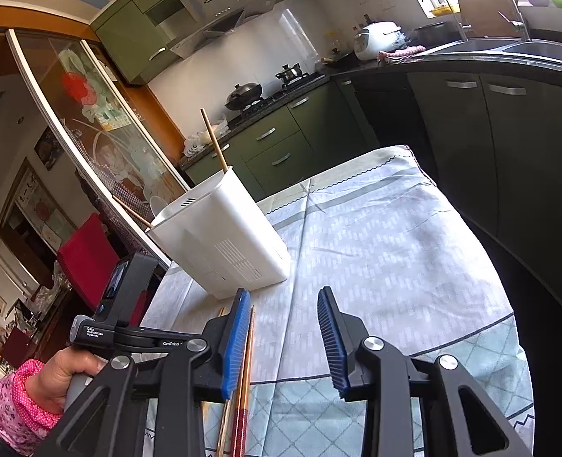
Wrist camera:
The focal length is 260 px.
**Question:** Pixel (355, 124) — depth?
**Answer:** 174.5 cm

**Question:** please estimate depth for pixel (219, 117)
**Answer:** 207.7 cm

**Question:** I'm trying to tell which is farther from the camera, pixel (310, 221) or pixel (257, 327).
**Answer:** Pixel (310, 221)

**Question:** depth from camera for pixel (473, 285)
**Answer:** 18.3 cm

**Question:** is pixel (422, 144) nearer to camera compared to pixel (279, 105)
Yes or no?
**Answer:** Yes

